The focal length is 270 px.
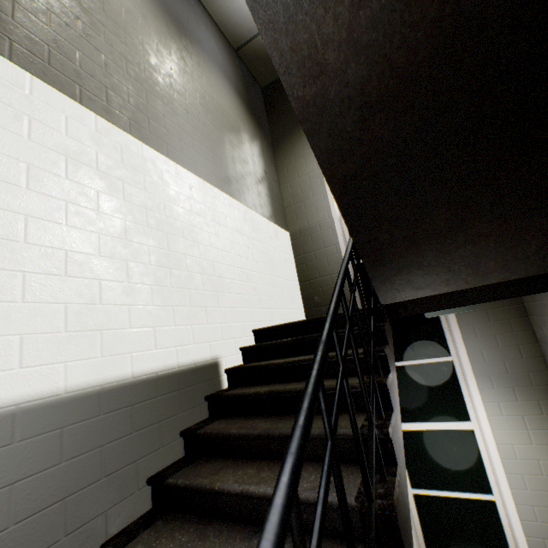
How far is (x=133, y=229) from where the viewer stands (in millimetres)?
2156

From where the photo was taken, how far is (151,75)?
284cm

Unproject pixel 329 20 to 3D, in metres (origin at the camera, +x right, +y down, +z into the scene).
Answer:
(0.22, -1.02, 1.10)

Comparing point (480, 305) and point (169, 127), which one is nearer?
point (169, 127)

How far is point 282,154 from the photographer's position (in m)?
5.56

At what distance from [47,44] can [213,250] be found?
6.44 ft

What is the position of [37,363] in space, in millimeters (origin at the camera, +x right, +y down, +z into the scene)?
(-1232, 466, 1426)

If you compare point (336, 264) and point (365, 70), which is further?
point (336, 264)

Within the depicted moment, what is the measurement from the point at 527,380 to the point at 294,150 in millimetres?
5119

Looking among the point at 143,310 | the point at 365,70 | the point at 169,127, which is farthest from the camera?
the point at 169,127

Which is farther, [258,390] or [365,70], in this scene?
[258,390]

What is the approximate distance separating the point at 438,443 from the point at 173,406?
3.91m

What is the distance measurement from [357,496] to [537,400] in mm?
3646

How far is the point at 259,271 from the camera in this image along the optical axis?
3.84 meters

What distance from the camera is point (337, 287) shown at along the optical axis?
56.6 inches

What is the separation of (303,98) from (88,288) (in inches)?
66.0

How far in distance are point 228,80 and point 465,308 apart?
485 cm

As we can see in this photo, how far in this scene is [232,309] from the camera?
304 cm

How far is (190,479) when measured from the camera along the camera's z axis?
64.7 inches

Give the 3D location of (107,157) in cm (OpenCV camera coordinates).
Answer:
(-129, -90, 212)

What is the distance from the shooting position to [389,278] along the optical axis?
90.2 inches

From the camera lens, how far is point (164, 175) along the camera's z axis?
2.63m

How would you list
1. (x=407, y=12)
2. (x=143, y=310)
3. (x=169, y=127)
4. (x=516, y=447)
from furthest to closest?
(x=516, y=447)
(x=169, y=127)
(x=143, y=310)
(x=407, y=12)
